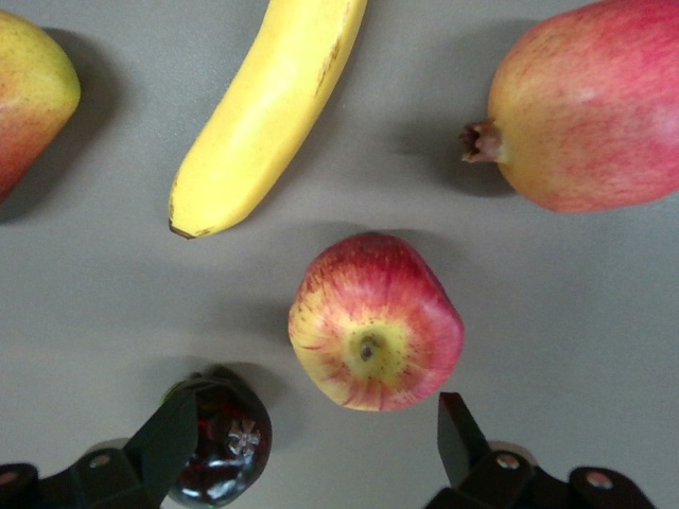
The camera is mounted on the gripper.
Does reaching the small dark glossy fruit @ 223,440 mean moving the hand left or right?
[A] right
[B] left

B

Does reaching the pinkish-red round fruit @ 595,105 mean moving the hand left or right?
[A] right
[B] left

A

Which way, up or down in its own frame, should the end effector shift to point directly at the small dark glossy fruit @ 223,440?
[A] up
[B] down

B

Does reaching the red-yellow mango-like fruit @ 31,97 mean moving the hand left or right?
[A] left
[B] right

A

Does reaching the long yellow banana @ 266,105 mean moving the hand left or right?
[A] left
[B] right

A

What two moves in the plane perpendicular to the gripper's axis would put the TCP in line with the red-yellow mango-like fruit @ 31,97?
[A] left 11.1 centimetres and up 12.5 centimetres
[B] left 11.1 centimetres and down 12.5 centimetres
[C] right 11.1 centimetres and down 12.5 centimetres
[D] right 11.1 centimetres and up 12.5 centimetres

A

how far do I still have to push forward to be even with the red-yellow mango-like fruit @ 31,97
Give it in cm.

0.6 centimetres.

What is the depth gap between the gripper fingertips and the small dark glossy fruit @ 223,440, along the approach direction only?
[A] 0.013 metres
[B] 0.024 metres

B

